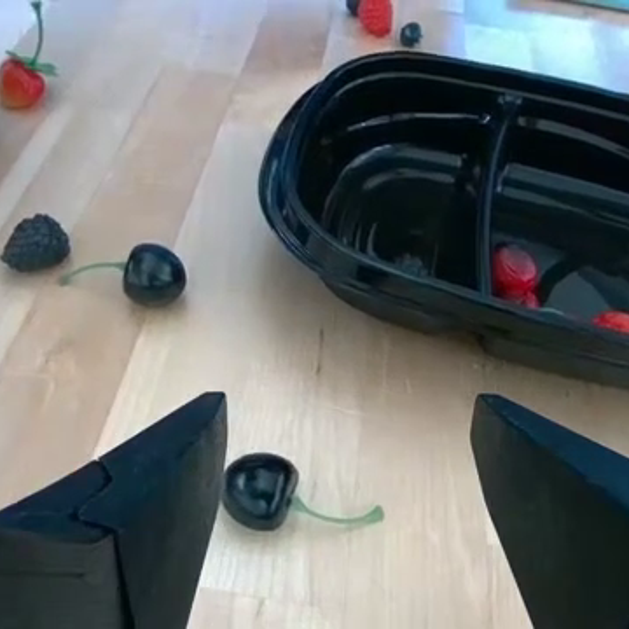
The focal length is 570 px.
Is a small rightward camera yaw a good way to centre the blackberry? Answer: no
If the blackberry got shoved away from the dark cherry at (x=259, y=490), would it move to the right from the camera's view? Answer: no
